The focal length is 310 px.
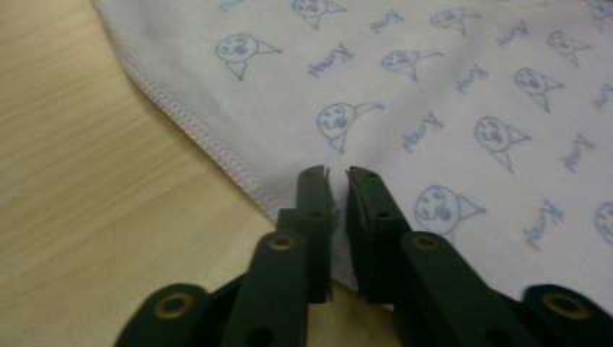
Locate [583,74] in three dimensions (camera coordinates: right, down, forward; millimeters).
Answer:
(176, -63, 199)

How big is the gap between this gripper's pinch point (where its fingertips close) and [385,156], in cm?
2.8

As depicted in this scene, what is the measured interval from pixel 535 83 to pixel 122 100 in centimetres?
22.2

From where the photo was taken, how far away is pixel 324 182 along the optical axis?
93 millimetres

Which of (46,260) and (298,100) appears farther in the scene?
(298,100)

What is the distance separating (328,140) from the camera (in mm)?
121

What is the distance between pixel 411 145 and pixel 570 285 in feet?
0.244

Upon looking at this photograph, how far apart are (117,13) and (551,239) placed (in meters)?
0.205

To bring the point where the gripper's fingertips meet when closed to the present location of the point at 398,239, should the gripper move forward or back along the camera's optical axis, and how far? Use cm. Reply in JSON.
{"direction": "back", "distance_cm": 4.0}

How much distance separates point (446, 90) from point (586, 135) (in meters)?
0.085

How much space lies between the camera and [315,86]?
14.0cm

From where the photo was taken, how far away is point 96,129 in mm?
124

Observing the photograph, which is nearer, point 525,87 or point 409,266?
point 409,266

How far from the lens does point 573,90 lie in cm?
18.9

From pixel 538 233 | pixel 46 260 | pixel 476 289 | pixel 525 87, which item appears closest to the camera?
pixel 476 289

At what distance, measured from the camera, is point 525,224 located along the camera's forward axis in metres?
0.123

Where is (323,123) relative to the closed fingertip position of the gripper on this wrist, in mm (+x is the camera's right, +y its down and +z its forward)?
(-3, -28, 13)

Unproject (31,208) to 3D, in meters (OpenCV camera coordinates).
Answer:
(-0.094, 0.012, 0.106)

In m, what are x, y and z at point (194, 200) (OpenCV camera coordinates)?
(-0.041, 0.010, 0.114)

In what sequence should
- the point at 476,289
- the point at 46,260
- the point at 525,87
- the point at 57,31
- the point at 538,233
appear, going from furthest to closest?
the point at 525,87, the point at 57,31, the point at 538,233, the point at 46,260, the point at 476,289

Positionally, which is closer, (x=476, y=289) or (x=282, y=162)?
(x=476, y=289)

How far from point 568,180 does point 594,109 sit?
0.069m

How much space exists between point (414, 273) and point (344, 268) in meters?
0.034

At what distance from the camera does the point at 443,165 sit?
5.15 inches

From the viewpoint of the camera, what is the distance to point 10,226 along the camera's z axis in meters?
0.102

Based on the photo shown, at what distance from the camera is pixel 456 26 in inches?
7.42

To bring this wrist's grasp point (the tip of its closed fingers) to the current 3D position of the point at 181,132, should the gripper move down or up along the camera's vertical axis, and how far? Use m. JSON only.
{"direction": "up", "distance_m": 0.022}
